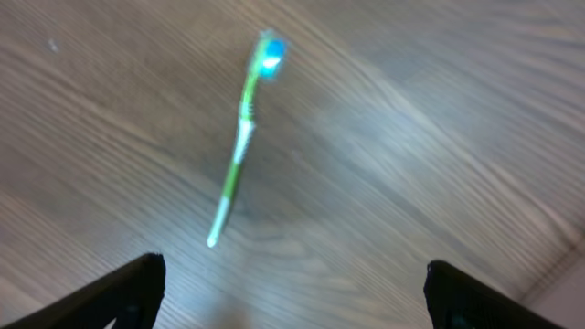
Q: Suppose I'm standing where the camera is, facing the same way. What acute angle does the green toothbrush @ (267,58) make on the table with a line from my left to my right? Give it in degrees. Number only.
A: 70
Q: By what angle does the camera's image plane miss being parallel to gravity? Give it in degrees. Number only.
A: 82
